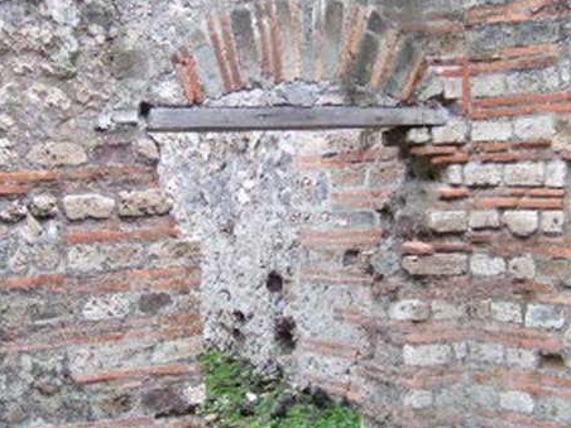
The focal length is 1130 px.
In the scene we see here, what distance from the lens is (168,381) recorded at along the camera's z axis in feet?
16.2

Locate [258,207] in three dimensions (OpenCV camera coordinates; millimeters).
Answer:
(-183, -41, 7490)

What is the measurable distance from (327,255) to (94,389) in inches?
81.2

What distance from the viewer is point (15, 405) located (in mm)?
4621

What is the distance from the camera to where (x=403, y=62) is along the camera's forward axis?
18.2 ft

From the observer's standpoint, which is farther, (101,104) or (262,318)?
(262,318)

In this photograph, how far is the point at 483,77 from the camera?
5.64 m

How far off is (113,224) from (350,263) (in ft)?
5.87

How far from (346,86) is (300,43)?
1.05 ft

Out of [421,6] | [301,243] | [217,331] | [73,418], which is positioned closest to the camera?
[73,418]

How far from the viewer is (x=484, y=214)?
18.5 ft

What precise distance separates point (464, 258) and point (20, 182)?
2.29m

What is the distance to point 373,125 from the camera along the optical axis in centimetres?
547

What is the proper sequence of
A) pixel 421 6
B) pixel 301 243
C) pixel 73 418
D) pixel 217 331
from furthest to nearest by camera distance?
pixel 217 331, pixel 301 243, pixel 421 6, pixel 73 418

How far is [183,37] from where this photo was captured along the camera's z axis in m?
4.97

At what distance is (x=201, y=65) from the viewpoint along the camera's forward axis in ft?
16.4

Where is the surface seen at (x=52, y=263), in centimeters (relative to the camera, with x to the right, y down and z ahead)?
(-99, 21, 471)

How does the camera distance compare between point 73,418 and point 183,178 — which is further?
point 183,178

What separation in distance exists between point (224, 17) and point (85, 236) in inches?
46.0

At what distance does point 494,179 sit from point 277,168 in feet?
6.39

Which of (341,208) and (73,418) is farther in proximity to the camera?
(341,208)

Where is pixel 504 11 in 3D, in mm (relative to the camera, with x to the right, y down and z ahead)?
(1049, -969, 5561)

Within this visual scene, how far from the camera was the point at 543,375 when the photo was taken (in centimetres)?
542
